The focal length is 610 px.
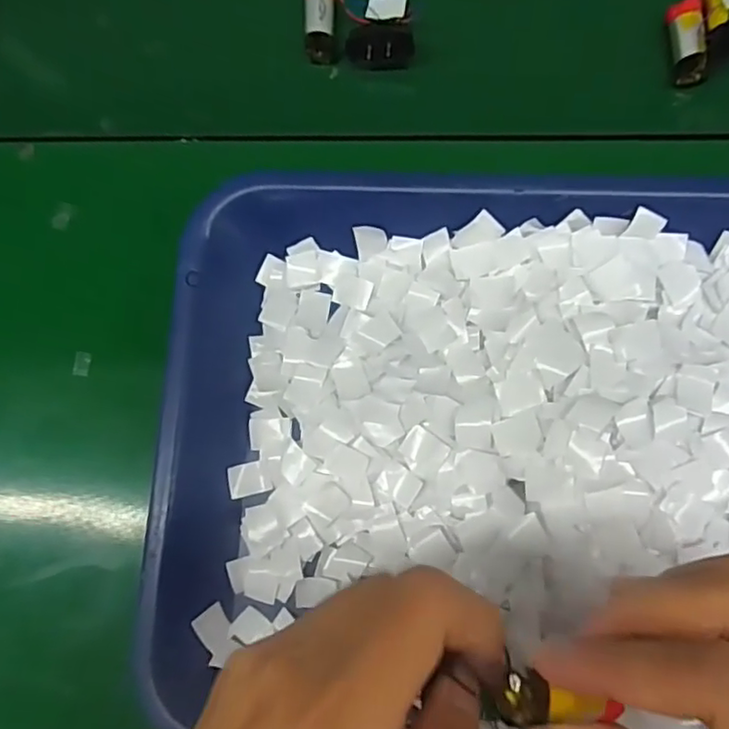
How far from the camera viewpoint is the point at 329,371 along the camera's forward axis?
29.3 centimetres

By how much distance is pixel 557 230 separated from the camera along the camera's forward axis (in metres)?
0.266

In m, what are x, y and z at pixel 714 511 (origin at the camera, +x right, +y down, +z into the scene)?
(0.141, 0.059, 0.231)

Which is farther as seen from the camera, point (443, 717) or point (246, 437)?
point (246, 437)

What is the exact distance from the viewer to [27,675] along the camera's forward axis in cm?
30.1

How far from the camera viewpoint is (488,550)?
25.1cm

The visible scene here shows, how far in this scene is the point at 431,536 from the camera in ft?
0.855

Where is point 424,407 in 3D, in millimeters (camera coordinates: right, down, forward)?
(27, 20, 274)

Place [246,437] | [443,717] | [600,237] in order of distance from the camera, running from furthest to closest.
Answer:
[246,437], [600,237], [443,717]

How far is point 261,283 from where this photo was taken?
30.8 centimetres

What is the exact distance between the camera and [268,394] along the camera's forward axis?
297mm

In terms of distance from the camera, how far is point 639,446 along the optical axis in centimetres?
23.6

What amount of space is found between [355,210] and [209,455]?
130mm

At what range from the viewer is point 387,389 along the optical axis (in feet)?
0.926

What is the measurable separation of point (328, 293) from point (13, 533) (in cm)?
19.9

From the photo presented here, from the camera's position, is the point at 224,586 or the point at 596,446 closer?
the point at 596,446

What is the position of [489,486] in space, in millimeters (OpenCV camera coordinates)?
(53, 52, 254)

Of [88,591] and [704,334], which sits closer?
[704,334]

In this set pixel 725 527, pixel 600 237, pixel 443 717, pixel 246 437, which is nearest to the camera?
pixel 443 717

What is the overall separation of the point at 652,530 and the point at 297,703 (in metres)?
0.156

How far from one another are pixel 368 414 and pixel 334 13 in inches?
8.20

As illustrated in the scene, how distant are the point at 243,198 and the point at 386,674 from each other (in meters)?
0.212

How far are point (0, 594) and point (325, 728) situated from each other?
9.51 inches
